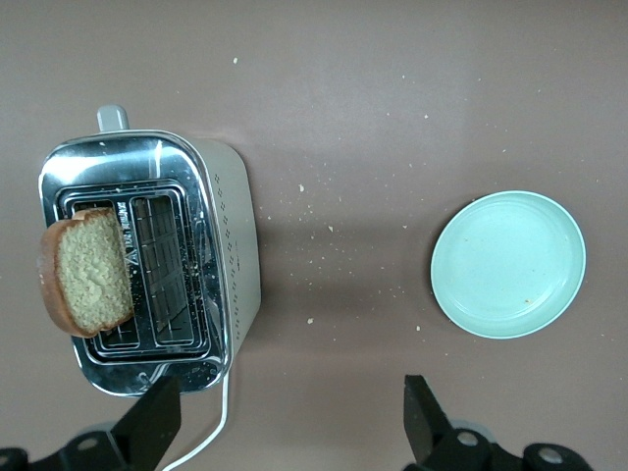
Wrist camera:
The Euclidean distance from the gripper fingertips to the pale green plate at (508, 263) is 43.5 cm.
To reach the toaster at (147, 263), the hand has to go left.
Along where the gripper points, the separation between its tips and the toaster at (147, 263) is 18.4 cm.
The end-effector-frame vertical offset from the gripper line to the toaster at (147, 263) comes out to 2.4 cm up.
